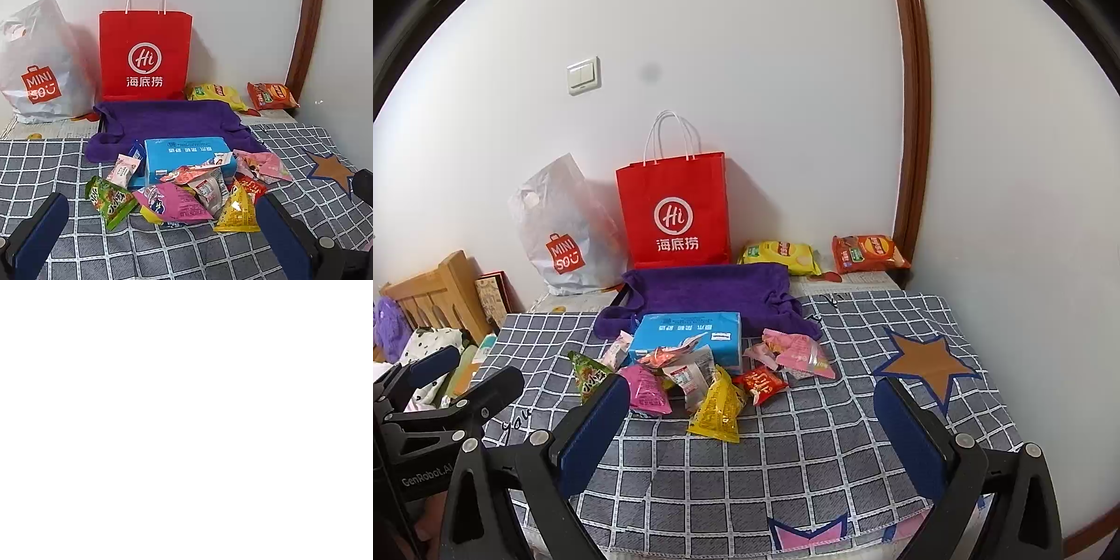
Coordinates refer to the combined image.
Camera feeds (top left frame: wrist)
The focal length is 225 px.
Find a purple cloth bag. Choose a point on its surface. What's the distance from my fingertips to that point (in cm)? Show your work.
Where the fingertips would meet: at (162, 189), depth ≈ 13.1 cm
Purple cloth bag: at (170, 119), depth ≈ 58.7 cm
Forward = object depth − fingertip depth = 58.7 − 13.1 = 45.6 cm
Right of the fingertips ≈ 2.0 cm
Down from the fingertips ≈ -6.3 cm
Total distance = √(forward² + right² + down²) = √(45.6² + 2.0² + (-6.3)²) = 46.1 cm
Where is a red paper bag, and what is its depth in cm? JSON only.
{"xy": [145, 56], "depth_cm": 55.0}
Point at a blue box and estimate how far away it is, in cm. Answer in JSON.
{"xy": [184, 156], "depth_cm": 37.8}
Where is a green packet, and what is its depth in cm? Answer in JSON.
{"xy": [109, 200], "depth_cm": 31.3}
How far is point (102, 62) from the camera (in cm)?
54.0
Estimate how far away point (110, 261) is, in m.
0.258
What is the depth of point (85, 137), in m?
0.510
